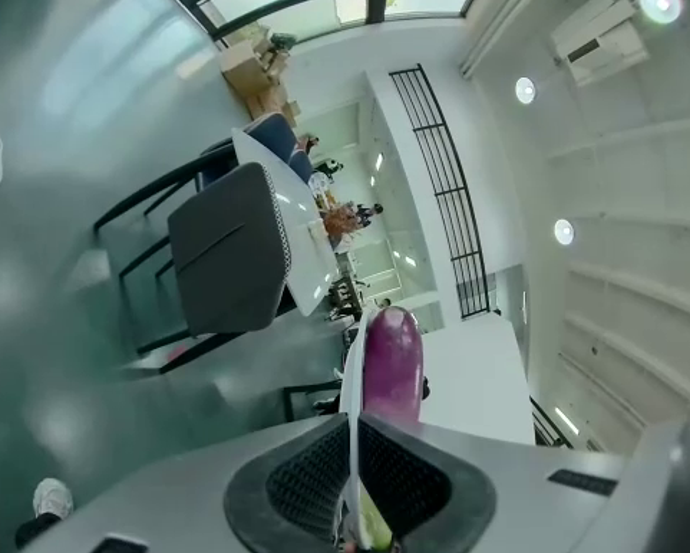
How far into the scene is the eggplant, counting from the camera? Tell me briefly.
Roughly 0.13 metres from the viewpoint.

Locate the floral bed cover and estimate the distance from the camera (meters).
I don't see any floral bed cover in this image.

